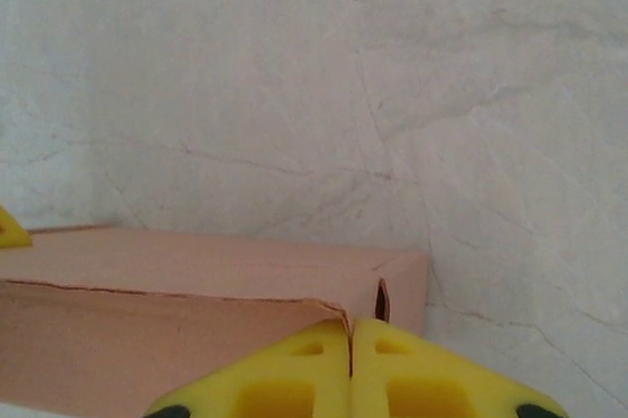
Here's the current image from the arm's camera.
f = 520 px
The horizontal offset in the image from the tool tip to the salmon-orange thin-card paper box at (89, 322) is 0.06 m left.
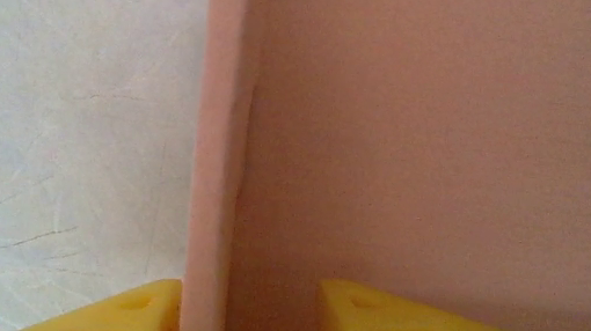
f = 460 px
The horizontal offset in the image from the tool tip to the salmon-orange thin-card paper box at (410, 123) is 0.04 m right.
